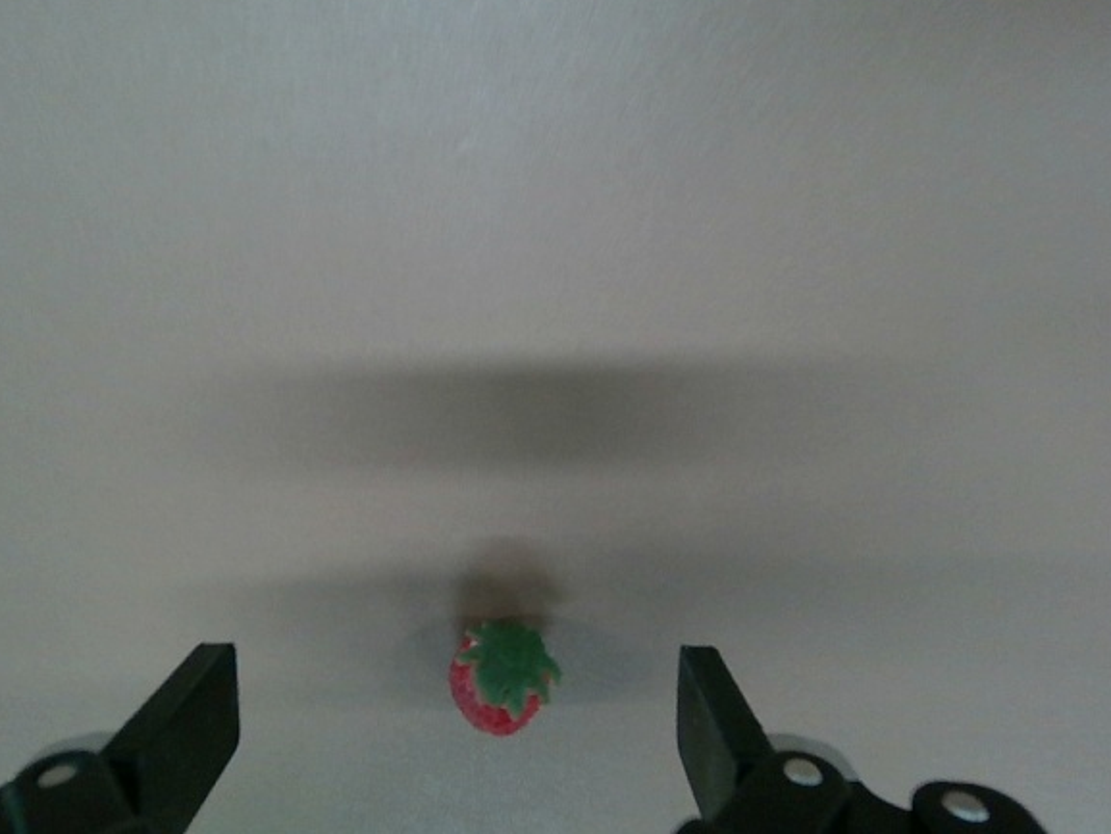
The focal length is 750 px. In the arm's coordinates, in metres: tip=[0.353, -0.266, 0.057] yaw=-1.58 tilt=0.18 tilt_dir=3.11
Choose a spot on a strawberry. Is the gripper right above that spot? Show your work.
Strawberry: at (503, 671)
Going straight down, the gripper lands at: (472, 536)
Gap right in the image ~ 0.008 m
Gap up in the image ~ -0.030 m
Image right, in the arm's axes = (cos(yaw), sin(yaw)) = (cos(-1.58), sin(-1.58)) = (-0.009, -1.000)
Image up, in the arm's axes = (-sin(yaw), cos(yaw)) = (1.000, -0.009)
Move = gap right * image right + gap up * image up = 0.008 * (-0.009, -1.000) + (-0.030) * (1.000, -0.009) = (-0.030, -0.008) m
New position = tip + move = (0.353, -0.266) + (-0.030, -0.008) = (0.323, -0.274) m
Distance to move = sqrt((-0.030)**2 + (-0.008)**2) = 0.031 m
Lined up (within 0.02 m)? 0.031 >= 0.02, so no
